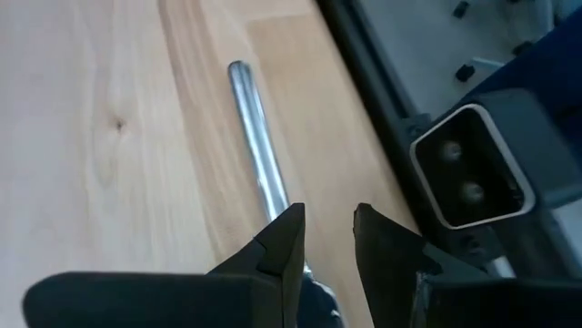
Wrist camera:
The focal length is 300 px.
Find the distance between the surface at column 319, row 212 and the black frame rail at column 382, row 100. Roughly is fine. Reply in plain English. Close to 0.07 m.
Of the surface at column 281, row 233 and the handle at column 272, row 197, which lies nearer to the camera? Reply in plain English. the surface at column 281, row 233
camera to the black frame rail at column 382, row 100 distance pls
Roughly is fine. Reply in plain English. 0.16 m or so.
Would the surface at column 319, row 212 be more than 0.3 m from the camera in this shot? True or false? False
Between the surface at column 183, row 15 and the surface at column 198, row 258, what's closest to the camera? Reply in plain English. That's the surface at column 198, row 258.
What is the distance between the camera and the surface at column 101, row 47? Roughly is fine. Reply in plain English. The depth is 0.16 m.
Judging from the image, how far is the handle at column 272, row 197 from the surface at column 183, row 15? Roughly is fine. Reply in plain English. Just about 0.12 m.
